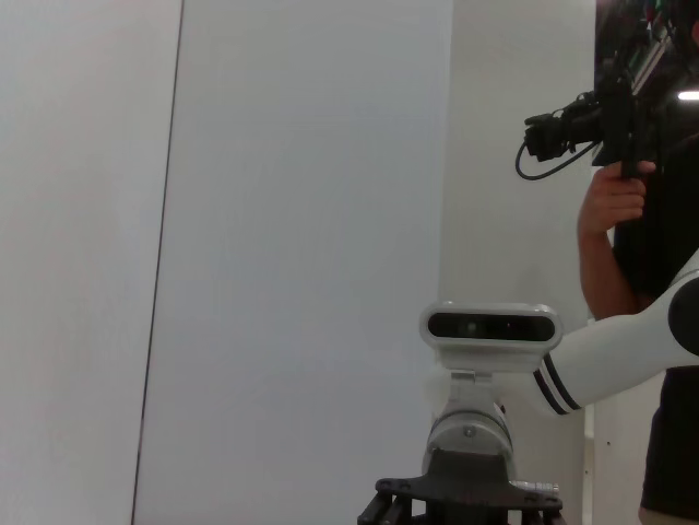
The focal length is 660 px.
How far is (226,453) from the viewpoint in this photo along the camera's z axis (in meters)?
0.861

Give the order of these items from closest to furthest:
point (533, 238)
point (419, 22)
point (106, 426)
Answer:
point (106, 426), point (419, 22), point (533, 238)

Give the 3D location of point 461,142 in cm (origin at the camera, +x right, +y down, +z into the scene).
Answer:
(23.1, -23.8, 129.1)

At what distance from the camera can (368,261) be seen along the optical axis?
889 mm

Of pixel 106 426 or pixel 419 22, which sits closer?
pixel 106 426

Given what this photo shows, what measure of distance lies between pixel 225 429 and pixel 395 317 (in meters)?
0.265

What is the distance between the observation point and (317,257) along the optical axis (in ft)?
2.937

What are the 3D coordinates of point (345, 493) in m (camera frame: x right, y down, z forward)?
(0.004, 0.287, 0.840)

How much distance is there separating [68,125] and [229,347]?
1.117ft

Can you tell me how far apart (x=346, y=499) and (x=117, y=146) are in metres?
0.520

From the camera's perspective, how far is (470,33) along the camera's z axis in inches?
52.63

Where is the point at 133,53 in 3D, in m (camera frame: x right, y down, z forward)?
(-0.264, -0.269, 0.852)

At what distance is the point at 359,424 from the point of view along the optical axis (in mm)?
853

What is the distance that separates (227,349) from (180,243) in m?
0.163

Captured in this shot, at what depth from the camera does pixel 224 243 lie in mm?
913

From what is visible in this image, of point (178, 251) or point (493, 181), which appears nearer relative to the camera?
point (178, 251)

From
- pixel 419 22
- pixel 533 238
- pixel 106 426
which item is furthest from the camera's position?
pixel 533 238

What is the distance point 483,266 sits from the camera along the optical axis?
1.255m

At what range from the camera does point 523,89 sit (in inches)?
51.78

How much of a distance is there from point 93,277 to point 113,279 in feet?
0.139

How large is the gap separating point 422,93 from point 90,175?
0.455 m

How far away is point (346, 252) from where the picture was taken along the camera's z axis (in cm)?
89.4

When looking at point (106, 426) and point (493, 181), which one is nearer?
point (106, 426)
